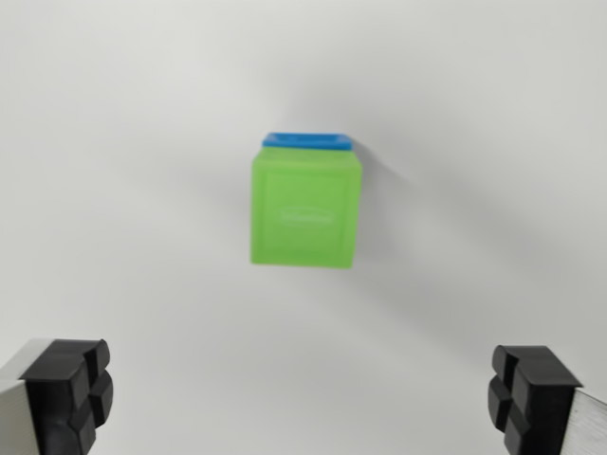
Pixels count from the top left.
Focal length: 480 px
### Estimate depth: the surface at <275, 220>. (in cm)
23.9 cm or so.

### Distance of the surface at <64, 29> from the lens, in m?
I'd say 0.314 m.

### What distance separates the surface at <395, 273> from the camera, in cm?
The surface at <395, 273> sits about 36.0 cm away.

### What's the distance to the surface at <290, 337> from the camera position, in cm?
Approximately 37.7 cm.

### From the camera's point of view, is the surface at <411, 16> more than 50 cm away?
no

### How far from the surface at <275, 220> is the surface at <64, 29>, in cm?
Just about 20.4 cm.

